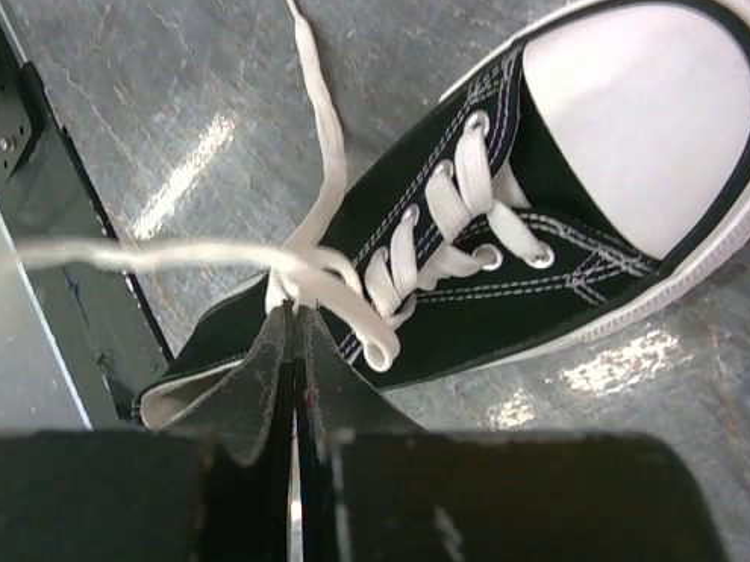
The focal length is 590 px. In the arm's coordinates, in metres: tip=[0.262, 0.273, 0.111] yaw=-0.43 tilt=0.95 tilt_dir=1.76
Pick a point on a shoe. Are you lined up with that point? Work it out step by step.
Shoe: at (596, 168)
Spot straight below the gripper: (376, 294)
Offset right in the picture ≈ 0.055 m
Offset up in the picture ≈ 0.038 m
Picture right, in the arm's axes = (cos(yaw), sin(yaw)) = (cos(-0.43), sin(-0.43)) = (0.909, -0.417)
Picture up, in the arm's axes = (-sin(yaw), cos(yaw)) = (0.417, 0.909)
Move = offset right × picture right + offset up × picture up = 0.055 × (0.909, -0.417) + 0.038 × (0.417, 0.909) = (0.066, 0.012) m
New position = tip + move = (0.262, 0.273) + (0.066, 0.012) = (0.328, 0.285) m
Length of the move = √(0.066² + 0.012²) = 0.067 m
Lined up (within 0.02 m)? 0.067 ≥ 0.02, so no
